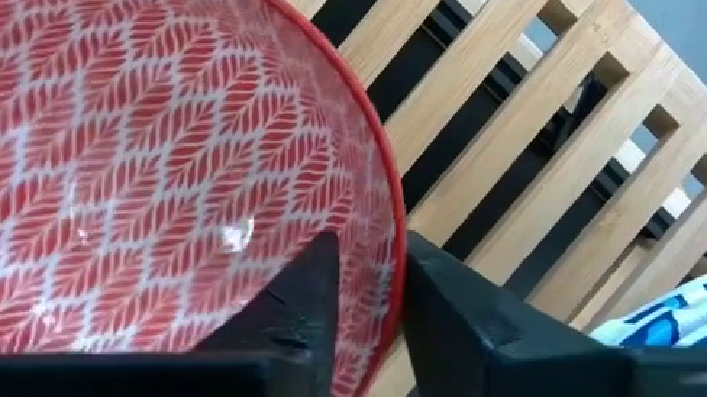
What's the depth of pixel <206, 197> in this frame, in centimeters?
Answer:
10.8 centimeters
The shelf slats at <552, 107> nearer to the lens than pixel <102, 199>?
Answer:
no
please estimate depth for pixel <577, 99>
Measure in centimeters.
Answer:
16.5 centimeters
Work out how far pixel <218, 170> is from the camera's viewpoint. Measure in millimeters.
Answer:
108 millimeters
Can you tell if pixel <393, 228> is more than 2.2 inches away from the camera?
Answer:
yes
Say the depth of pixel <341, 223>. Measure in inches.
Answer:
4.2 inches
